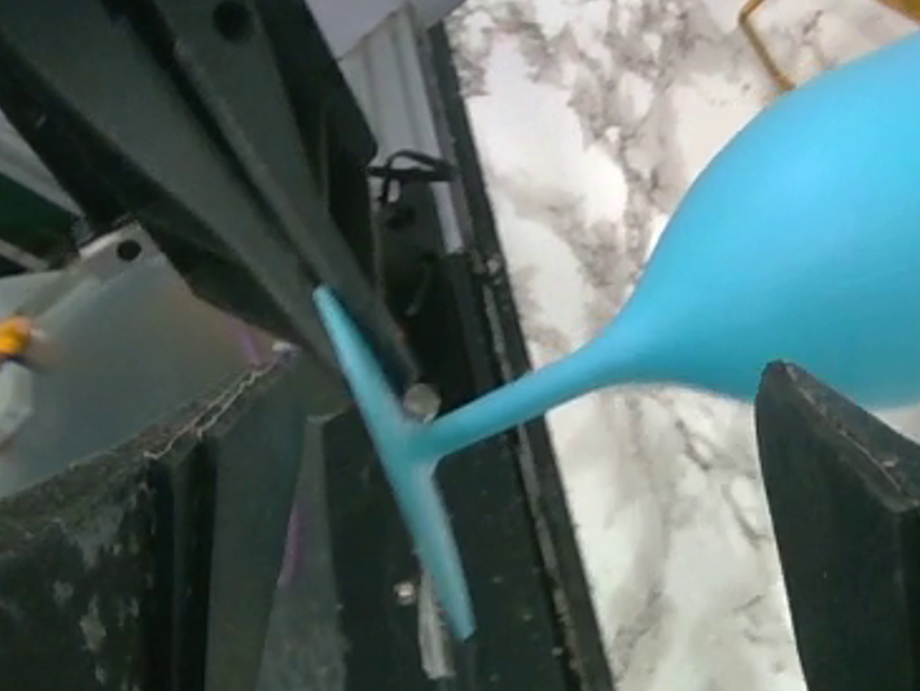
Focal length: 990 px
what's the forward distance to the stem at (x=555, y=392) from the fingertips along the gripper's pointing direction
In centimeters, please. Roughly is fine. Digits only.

3

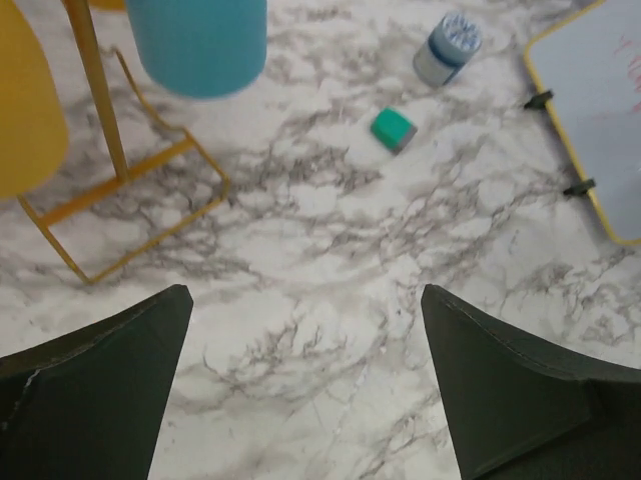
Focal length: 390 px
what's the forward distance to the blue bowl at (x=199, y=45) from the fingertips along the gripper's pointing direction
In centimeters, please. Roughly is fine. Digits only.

14

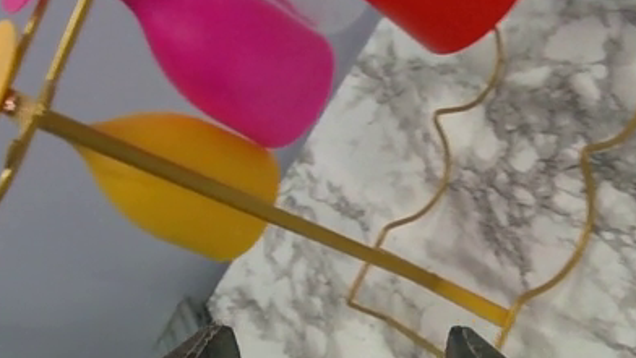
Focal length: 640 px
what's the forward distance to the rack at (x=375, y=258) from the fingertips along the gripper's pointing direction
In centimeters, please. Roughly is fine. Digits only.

19

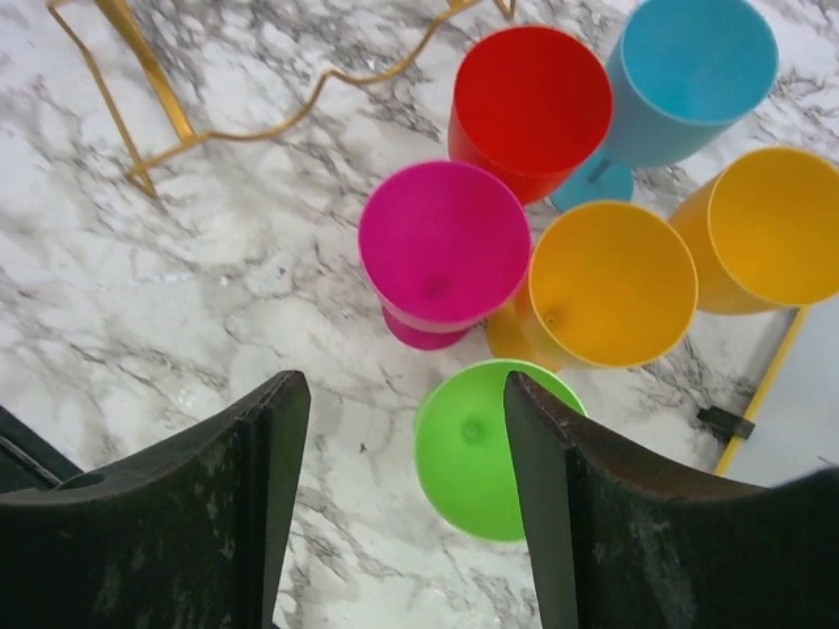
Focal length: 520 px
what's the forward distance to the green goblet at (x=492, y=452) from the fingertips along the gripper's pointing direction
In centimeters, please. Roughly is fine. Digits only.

4

